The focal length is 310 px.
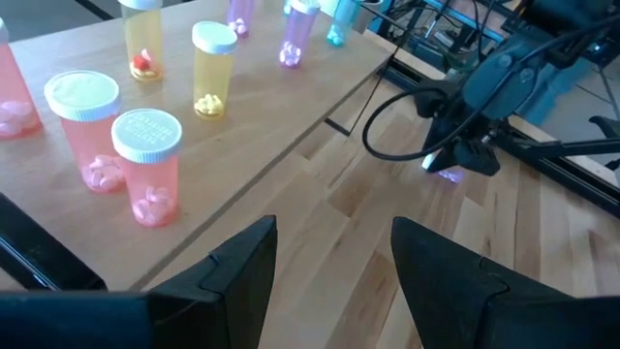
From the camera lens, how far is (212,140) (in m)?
0.216

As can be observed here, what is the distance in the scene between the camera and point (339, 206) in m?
0.407

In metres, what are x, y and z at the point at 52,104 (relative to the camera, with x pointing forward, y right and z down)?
(0.126, -0.105, -0.030)

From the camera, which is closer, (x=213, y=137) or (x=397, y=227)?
(x=397, y=227)

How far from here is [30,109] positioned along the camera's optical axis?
0.559ft

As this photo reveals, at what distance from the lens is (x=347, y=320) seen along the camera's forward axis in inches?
12.46

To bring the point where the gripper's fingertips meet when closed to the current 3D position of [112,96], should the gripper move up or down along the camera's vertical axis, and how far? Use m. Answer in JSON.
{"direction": "up", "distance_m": 0.054}

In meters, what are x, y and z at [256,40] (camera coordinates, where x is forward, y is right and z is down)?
(0.316, -0.056, -0.138)

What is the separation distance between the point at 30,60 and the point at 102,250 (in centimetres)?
15.9

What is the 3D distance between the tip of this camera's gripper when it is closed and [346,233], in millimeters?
281

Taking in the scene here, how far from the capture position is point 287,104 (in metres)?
0.267

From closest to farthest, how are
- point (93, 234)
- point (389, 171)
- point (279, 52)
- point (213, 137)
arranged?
point (93, 234)
point (213, 137)
point (279, 52)
point (389, 171)

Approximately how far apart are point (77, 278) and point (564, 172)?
0.760 meters

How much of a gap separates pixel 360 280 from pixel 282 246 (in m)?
0.095

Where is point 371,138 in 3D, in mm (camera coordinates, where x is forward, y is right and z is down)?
(520, 98, -65)

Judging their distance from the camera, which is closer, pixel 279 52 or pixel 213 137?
pixel 213 137

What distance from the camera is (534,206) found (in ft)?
1.760

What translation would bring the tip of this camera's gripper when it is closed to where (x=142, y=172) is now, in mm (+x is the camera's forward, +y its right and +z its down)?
(22, -82, -21)

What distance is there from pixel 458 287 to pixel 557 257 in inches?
21.19

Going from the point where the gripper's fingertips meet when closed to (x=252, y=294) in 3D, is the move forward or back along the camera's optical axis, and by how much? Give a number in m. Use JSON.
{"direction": "back", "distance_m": 0.037}

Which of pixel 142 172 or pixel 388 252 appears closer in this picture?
pixel 142 172

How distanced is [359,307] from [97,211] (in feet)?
0.857

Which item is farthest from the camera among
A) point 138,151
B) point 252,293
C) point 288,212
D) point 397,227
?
point 288,212

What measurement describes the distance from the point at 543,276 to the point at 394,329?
26.6cm

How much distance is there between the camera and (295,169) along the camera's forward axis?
1.400 ft

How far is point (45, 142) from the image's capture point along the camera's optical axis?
0.177 meters

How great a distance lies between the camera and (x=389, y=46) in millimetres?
771
